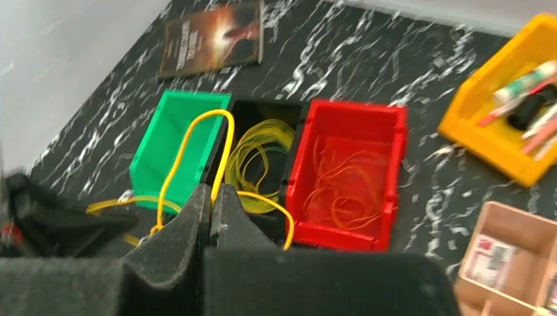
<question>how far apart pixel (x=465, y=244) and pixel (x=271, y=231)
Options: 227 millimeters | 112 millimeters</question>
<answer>227 millimeters</answer>
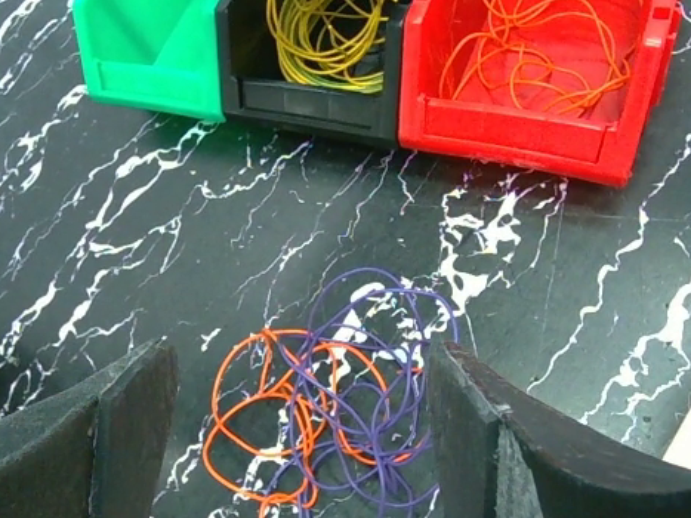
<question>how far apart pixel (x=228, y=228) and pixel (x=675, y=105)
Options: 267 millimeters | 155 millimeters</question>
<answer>267 millimeters</answer>
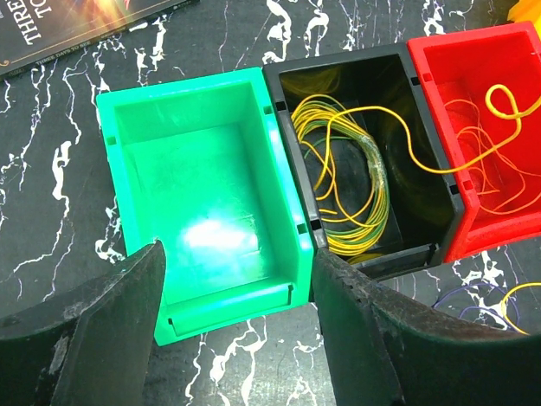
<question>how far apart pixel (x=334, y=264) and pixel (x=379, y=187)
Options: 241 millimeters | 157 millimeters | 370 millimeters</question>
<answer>241 millimeters</answer>
